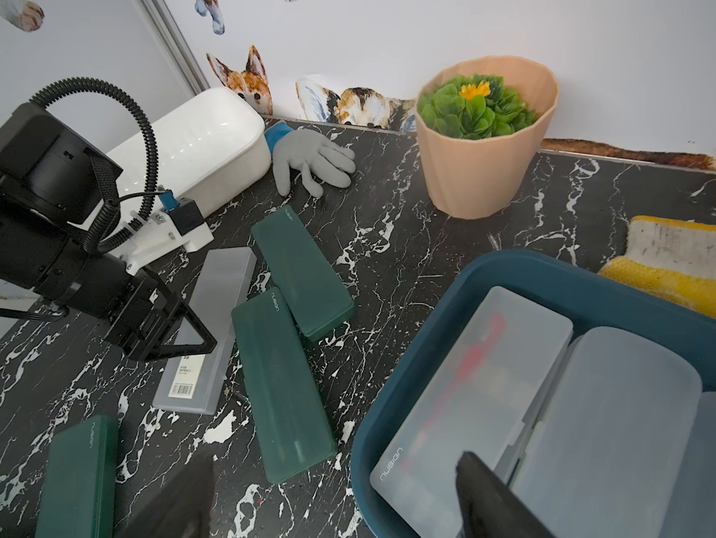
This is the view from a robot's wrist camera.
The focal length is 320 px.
How far left or right of the fingertips is the dark green case seen at column 79, row 486? Use centimetres.
28.1 left
how much left or right till im lined up with the blue tub seen at column 602, row 306
Use centimetres.
22.1 right
In the robot's wrist image, does the tool tip move up or down to aim at the dark green case seen at column 79, row 486?
down
